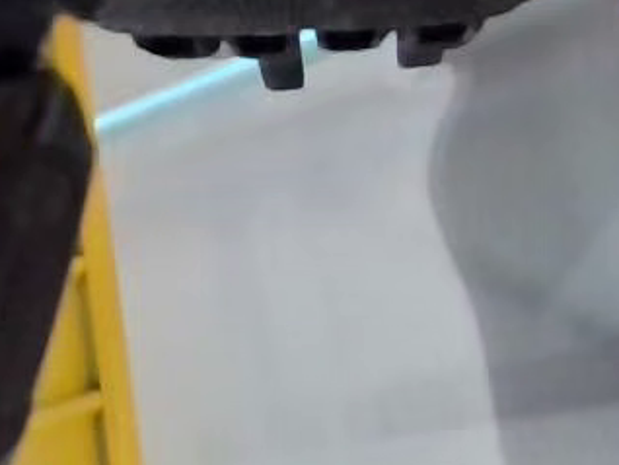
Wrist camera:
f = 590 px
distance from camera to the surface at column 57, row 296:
2.4 inches.
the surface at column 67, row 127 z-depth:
2.4 inches.
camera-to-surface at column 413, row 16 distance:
2.7 inches.
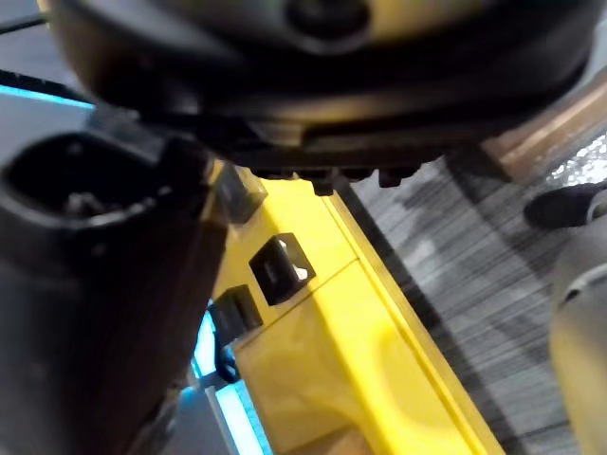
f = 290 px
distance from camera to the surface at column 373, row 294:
20.1 inches.
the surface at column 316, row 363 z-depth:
23.4 inches.
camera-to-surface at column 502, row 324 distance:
22.9 inches.
